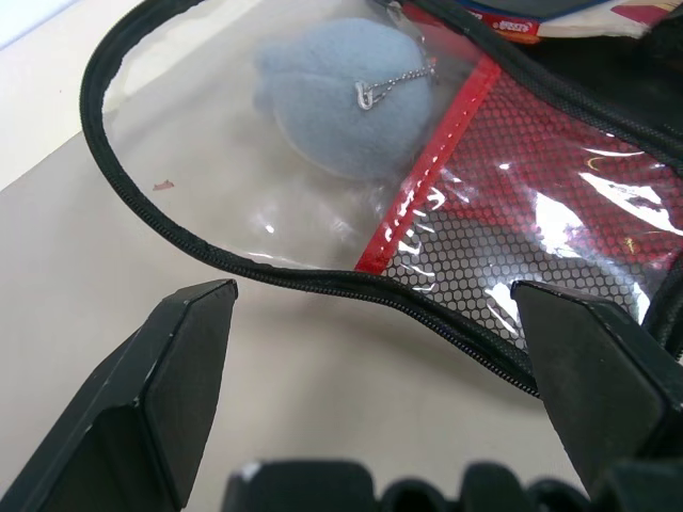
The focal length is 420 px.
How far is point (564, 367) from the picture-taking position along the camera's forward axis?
8.1cm

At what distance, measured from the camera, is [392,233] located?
0.146 m

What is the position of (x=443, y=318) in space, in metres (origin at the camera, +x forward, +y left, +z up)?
(0.131, -0.031, -0.019)

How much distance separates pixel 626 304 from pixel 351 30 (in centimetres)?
13.8

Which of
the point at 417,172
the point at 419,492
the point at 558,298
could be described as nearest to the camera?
the point at 419,492

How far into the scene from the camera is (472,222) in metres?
0.148

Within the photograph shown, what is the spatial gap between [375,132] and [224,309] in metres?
0.094

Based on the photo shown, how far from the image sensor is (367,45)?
0.157 metres

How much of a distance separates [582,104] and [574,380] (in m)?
0.121

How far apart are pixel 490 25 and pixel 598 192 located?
8.9 cm

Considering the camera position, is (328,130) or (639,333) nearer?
(639,333)

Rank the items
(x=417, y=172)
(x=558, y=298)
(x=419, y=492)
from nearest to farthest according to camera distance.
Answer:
(x=419, y=492), (x=558, y=298), (x=417, y=172)

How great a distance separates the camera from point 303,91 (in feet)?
0.504

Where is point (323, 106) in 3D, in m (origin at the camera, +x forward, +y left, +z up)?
(0.153, 0.007, 0.055)

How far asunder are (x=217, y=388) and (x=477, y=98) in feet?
0.463

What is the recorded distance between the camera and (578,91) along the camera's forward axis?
0.156 meters

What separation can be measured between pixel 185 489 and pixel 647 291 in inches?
5.77

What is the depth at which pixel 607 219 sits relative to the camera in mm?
147

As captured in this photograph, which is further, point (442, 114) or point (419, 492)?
point (442, 114)

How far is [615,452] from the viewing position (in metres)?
0.066

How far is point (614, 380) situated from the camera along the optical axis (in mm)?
68

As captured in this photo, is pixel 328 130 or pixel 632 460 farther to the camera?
pixel 328 130

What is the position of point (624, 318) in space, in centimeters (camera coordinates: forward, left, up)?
(7.2, -4.9, -1.1)
